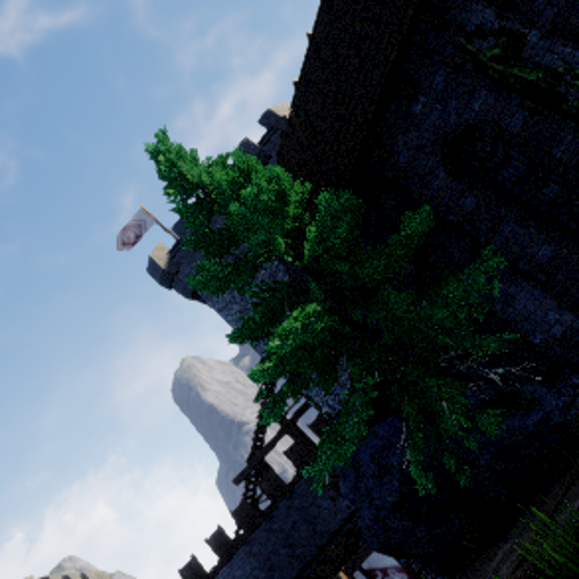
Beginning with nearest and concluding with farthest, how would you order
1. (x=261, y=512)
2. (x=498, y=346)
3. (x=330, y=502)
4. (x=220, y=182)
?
(x=498, y=346), (x=220, y=182), (x=330, y=502), (x=261, y=512)

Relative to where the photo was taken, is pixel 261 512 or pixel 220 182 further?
pixel 261 512

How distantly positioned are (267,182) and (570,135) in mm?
4864

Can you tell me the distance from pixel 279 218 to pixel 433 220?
2738 mm

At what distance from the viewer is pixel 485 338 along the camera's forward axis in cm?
956

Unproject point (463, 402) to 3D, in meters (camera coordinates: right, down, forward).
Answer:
(2.43, 1.55, 9.90)

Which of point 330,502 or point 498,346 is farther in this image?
point 330,502

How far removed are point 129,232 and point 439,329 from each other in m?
29.2

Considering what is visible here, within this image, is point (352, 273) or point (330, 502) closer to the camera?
point (352, 273)

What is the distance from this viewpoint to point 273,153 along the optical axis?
108 ft

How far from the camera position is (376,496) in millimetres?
11181

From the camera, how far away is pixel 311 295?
11.2 meters

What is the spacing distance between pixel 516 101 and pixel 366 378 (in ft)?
16.8

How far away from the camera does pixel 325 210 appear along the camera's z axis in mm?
11071

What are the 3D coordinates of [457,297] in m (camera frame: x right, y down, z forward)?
(2.31, 0.03, 9.54)

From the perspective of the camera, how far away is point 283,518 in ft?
106

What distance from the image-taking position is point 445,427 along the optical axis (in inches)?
380

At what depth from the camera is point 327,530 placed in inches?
1246

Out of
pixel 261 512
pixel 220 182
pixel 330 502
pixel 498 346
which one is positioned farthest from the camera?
pixel 261 512

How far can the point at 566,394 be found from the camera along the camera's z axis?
11311 millimetres

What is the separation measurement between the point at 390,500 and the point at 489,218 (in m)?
5.21

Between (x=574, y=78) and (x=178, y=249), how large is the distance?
25.9 metres

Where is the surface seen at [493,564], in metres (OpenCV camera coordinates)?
(2.48, 3.40, 8.94)
